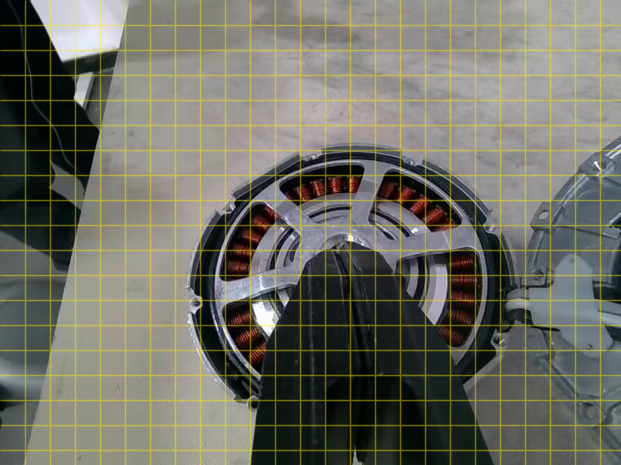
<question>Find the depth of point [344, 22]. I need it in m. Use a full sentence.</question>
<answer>By my estimate, point [344, 22] is 0.225 m from the camera.</answer>
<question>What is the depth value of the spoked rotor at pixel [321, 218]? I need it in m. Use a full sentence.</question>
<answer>The estimated depth of the spoked rotor at pixel [321, 218] from the camera is 0.118 m.</answer>
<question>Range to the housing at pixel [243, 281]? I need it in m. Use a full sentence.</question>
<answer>The distance from the camera to the housing at pixel [243, 281] is 0.108 m.</answer>
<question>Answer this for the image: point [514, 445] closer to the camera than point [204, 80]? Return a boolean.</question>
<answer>true</answer>
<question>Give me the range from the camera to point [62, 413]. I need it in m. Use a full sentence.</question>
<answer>The estimated depth of point [62, 413] from the camera is 0.125 m.</answer>
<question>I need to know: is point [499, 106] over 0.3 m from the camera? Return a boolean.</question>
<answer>false</answer>
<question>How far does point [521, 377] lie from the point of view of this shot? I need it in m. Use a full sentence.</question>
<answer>The depth of point [521, 377] is 0.112 m.</answer>
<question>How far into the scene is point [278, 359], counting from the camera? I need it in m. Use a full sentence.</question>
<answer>Relative to the camera, point [278, 359] sits at a depth of 0.064 m.</answer>
